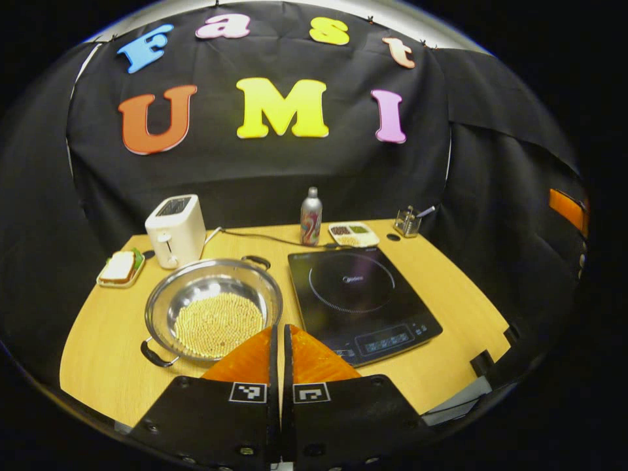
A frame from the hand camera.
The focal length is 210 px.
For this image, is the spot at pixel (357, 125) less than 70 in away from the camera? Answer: yes
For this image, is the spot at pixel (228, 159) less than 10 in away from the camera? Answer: no
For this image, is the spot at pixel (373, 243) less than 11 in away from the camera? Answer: no
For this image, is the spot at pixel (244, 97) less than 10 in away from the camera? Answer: no
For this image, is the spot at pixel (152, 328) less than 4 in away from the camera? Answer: no
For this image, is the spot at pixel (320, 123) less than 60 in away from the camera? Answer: yes
